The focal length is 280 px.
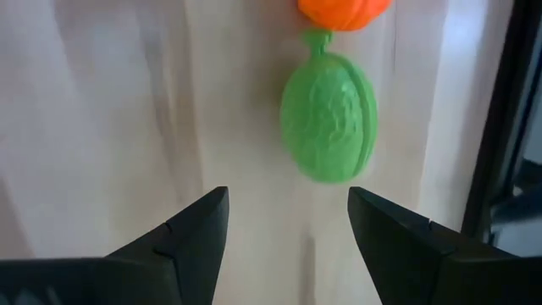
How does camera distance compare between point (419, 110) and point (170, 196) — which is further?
point (419, 110)

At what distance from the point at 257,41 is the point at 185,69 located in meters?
0.043

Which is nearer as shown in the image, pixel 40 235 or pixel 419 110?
pixel 40 235

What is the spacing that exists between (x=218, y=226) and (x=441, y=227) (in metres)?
0.063

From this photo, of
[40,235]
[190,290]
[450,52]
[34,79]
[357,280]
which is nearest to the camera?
[190,290]

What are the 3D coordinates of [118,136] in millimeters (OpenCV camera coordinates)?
(-84, -8, 152)

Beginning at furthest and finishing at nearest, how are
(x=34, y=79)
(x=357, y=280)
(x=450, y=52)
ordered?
(x=357, y=280)
(x=450, y=52)
(x=34, y=79)

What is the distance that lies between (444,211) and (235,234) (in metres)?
0.180

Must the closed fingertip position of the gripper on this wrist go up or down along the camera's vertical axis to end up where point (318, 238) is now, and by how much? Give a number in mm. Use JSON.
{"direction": "down", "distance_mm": 48}

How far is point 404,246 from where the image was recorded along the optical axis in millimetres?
72

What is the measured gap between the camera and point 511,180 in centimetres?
21.3

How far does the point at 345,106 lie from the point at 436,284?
0.091 m

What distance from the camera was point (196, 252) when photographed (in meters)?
0.068

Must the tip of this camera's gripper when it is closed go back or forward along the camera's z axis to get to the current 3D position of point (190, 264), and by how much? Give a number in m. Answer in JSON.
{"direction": "back", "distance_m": 0.045}

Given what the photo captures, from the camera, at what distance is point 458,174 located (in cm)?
22.6

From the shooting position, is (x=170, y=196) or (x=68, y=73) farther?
(x=170, y=196)

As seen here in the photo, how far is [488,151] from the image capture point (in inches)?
8.54

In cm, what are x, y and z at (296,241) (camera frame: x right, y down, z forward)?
(2.0, 6.7, 20.6)

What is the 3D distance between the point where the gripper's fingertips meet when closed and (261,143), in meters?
0.072

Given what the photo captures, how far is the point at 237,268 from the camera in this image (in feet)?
0.657

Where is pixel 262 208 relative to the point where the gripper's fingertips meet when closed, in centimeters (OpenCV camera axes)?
(-1.5, 2.1, 8.1)

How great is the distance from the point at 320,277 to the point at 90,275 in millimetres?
218

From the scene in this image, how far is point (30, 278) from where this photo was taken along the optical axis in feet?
0.111

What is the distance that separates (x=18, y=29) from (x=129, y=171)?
0.083 metres

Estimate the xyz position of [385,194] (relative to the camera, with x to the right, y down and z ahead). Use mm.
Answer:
(90, 33, 214)

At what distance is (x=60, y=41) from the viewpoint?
0.132 m

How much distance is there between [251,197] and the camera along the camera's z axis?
0.185m
